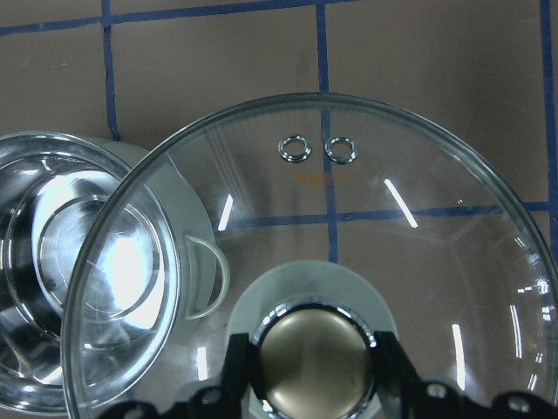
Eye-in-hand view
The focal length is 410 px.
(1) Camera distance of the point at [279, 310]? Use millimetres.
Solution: 152 millimetres
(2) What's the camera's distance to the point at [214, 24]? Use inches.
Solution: 17.8 inches
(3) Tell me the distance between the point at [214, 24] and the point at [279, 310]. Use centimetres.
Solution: 39.3 centimetres
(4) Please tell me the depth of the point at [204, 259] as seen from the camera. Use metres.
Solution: 0.375 metres
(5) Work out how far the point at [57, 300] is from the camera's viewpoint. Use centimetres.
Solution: 43.3 centimetres
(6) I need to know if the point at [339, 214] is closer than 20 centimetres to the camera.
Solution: Nope
